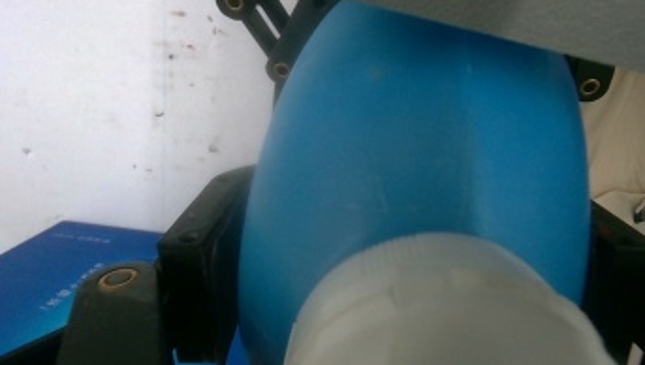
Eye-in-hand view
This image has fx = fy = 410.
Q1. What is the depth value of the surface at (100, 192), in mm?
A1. I'd say 355 millimeters.

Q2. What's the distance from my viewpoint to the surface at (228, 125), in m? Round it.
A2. About 0.33 meters from the camera.

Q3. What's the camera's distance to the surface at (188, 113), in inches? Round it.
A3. It's about 13 inches away.

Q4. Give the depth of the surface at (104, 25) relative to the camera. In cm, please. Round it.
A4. Its depth is about 31 centimeters.

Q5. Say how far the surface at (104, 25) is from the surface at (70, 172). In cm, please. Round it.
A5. About 13 centimeters.

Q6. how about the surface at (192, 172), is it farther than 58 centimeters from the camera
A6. no

